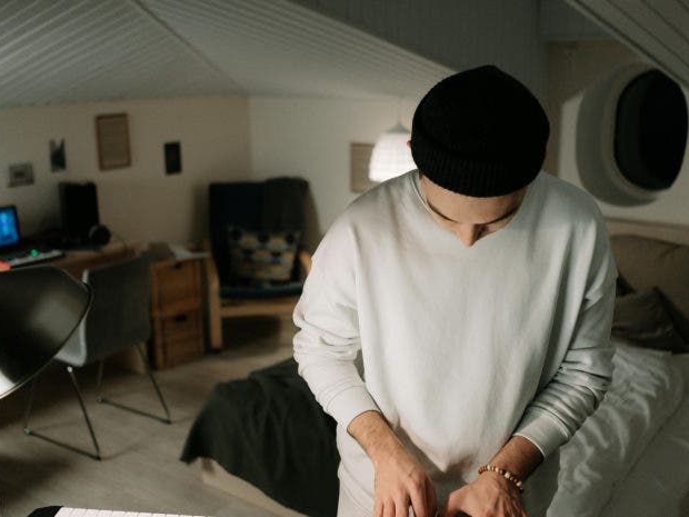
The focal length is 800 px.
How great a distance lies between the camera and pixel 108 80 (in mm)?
4485

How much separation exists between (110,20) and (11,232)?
1.53 m

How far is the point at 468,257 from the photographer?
1.21 m

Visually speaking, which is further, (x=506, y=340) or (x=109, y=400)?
(x=109, y=400)

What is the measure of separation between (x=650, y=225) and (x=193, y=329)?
2.71 meters

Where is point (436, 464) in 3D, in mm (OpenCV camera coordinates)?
(145, 326, 1280)

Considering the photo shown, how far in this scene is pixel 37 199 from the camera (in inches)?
186

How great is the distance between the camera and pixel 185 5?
10.7ft

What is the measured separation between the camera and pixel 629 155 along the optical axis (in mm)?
4695

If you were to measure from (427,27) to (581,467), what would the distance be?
6.30 ft

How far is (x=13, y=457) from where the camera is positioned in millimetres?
3758

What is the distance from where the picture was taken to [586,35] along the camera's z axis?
4089mm

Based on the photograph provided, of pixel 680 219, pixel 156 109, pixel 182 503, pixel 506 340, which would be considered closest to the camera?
pixel 506 340

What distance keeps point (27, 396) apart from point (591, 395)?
12.9 ft

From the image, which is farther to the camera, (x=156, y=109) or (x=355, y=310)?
(x=156, y=109)

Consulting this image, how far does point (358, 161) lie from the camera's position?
17.9 ft

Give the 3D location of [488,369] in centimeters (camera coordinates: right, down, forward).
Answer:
(22, 17, 122)

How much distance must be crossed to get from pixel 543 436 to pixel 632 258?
2924 millimetres

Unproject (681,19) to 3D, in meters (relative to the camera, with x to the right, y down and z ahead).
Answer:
(1.06, -0.75, 2.55)

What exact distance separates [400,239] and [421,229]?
0.04 metres

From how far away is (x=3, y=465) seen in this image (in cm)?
369

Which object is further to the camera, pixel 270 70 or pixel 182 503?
pixel 270 70

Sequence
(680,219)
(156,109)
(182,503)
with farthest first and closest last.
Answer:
(156,109) → (680,219) → (182,503)
